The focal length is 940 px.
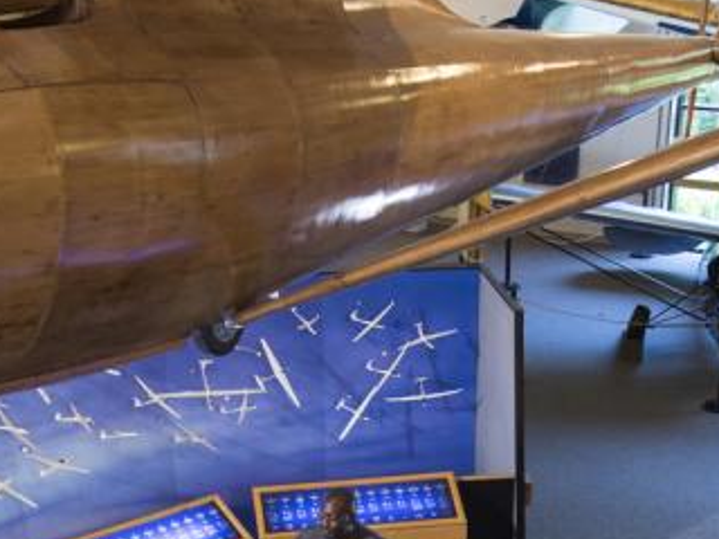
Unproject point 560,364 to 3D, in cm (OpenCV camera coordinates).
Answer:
(200, 95, 924)

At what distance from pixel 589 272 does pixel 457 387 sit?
766 cm

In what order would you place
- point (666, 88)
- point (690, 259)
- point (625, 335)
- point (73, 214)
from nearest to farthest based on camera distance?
point (73, 214) < point (666, 88) < point (625, 335) < point (690, 259)

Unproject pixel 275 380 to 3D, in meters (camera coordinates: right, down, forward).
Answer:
(-0.46, 0.62, 5.27)

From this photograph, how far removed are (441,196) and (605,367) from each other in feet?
24.8

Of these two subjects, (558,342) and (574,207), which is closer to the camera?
(574,207)

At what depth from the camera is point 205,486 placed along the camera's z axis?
5352 mm

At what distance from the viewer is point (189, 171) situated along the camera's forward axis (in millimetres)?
1254

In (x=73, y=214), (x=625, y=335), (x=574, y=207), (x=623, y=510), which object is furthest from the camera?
(x=625, y=335)

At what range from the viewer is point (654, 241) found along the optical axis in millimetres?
10497

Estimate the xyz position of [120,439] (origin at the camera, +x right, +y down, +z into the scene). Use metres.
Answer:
(-1.28, 0.91, 5.13)

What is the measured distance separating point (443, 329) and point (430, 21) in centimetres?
342

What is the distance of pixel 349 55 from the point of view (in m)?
1.61

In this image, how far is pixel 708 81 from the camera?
420cm

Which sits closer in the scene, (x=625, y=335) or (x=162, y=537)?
(x=162, y=537)

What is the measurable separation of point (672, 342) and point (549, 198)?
8182 mm

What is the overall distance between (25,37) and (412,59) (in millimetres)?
796

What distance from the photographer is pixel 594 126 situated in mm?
2925

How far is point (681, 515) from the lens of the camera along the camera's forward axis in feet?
20.8

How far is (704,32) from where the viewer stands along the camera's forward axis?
22.8 ft

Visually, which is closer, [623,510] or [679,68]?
[679,68]

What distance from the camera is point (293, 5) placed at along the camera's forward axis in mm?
1579

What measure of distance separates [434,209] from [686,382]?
7.31 metres
